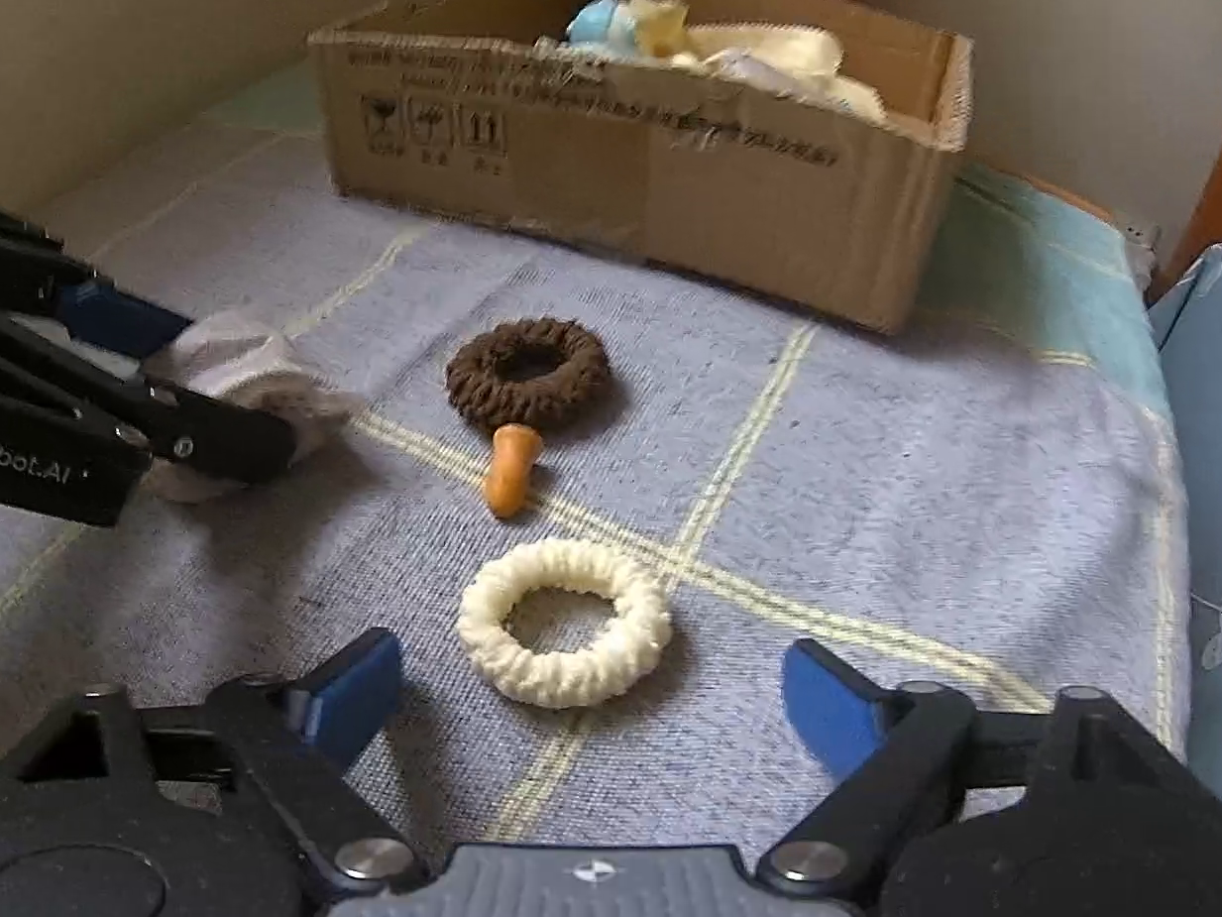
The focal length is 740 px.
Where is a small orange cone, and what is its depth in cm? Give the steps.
Location: (508, 472)
Opposite edges: (499, 519), (522, 424)
Span in the image = √((522 - 499)² + (519 - 424)²) = 98 px
Physical span ≈ 2.6 cm
Depth = focal length · physical span / span in the image = 740 · 2.6 / 98 = 19.6 cm
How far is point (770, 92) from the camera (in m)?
0.199
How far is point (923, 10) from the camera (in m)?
0.836
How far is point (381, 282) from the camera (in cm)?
26.0
